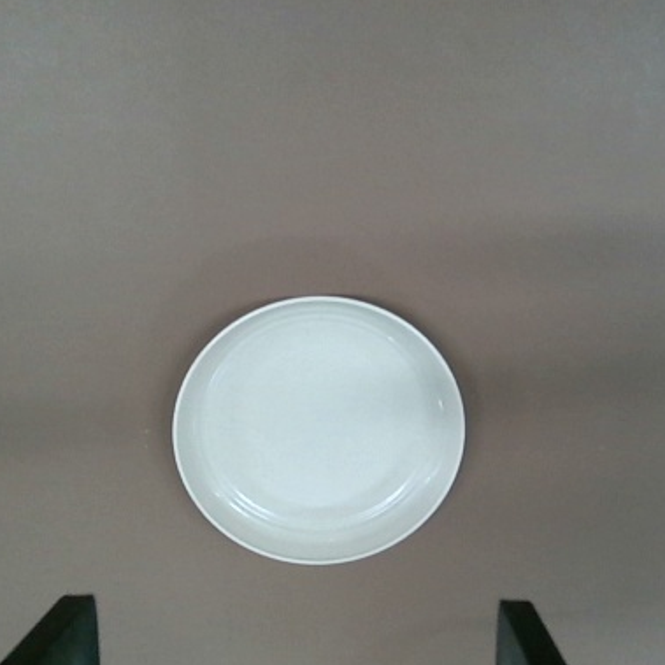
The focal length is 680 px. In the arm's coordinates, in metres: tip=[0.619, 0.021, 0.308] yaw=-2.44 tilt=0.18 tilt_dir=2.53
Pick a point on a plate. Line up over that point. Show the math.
Plate: pixel (318, 418)
Spot straight below the gripper: (306, 328)
Error right in the image ≈ 0.007 m
Error up in the image ≈ -0.066 m
Image right, in the arm's axes = (cos(yaw), sin(yaw)) = (cos(-2.44), sin(-2.44)) = (-0.764, -0.645)
Image up, in the arm's axes = (-sin(yaw), cos(yaw)) = (0.645, -0.764)
Move = error right × image right + error up × image up = 0.007 × (-0.764, -0.645) + (-0.066) × (0.645, -0.764) = (-0.048, 0.046) m
Target = tip + move = (0.619, 0.021) + (-0.048, 0.046) = (0.571, 0.067) m
Length of the move = √((-0.048)² + 0.046²) = 0.066 m
Lined up before the move (within 0.02 m)? 0.066 ≥ 0.02, so no
